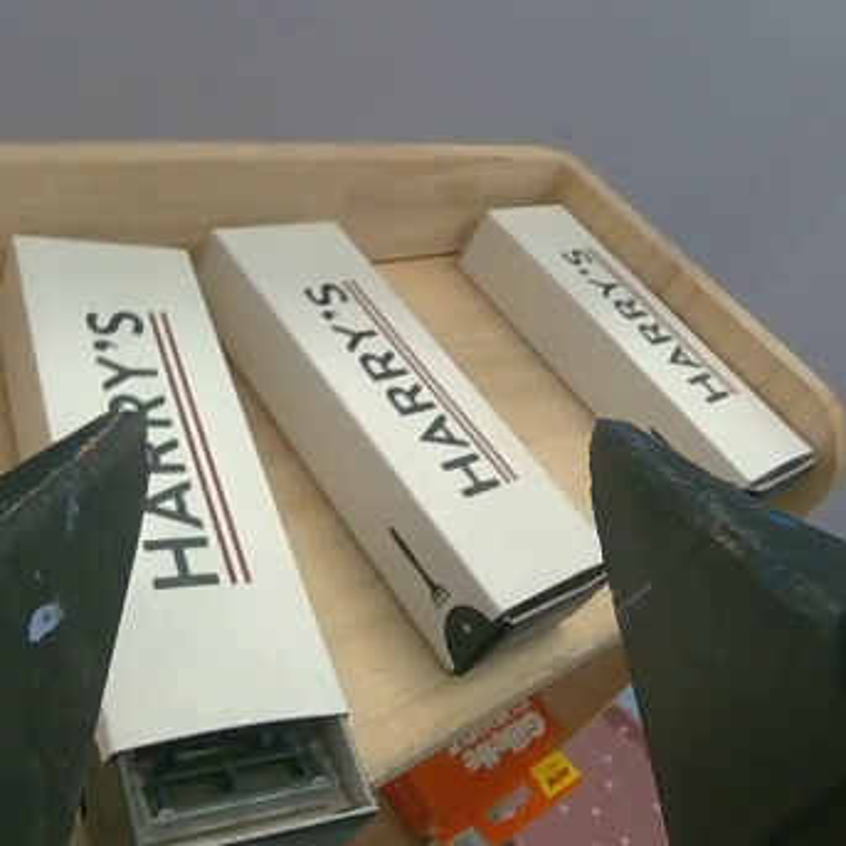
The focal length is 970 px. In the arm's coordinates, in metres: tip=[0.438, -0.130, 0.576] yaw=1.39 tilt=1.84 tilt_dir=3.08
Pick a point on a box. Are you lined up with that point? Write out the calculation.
Box: pixel (474, 536)
Spot straight below the gripper: (180, 766)
Offset right in the image ≈ 0.070 m
Offset up in the image ≈ 0.083 m
Image right, in the arm's axes = (cos(yaw), sin(yaw)) = (cos(1.39), sin(1.39)) = (0.180, 0.984)
Image up, in the arm's axes = (-sin(yaw), cos(yaw)) = (-0.984, 0.180)
Move = offset right * image right + offset up * image up = 0.070 * (0.180, 0.984) + 0.083 * (-0.984, 0.180) = (-0.069, 0.084) m
New position = tip + move = (0.438, -0.130) + (-0.069, 0.084) = (0.369, -0.046) m
Distance to move = sqrt((-0.069)^2 + 0.084^2) = 0.109 m
Lined up (within 0.02 m)? 0.109 >= 0.02, so no
